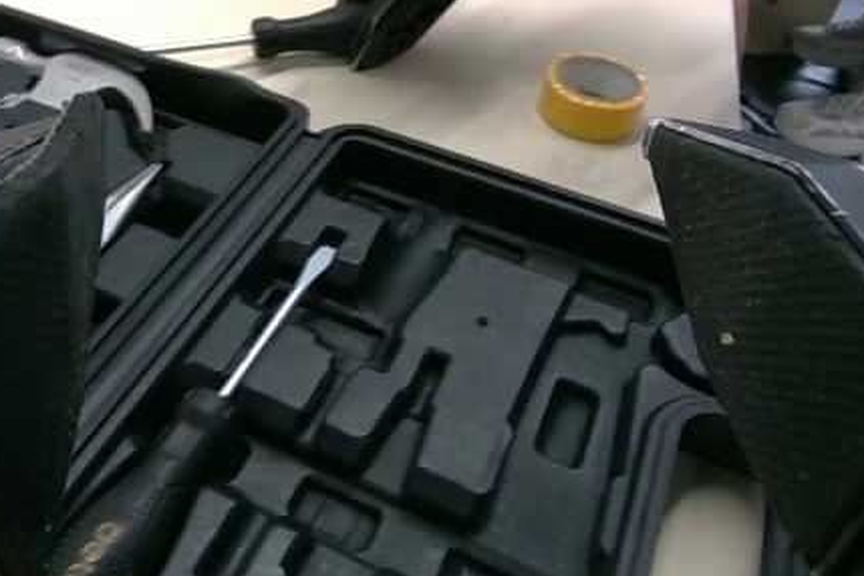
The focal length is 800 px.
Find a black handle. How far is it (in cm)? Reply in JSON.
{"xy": [109, 556], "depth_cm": 19.3}
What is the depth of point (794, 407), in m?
0.07
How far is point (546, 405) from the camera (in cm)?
25.2
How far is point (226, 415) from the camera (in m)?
0.23
